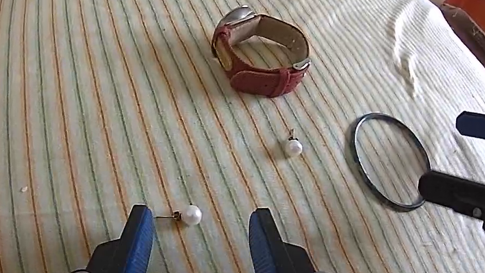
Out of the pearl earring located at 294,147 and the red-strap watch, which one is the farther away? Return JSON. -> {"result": "red-strap watch"}
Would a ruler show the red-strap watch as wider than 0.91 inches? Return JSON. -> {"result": true}
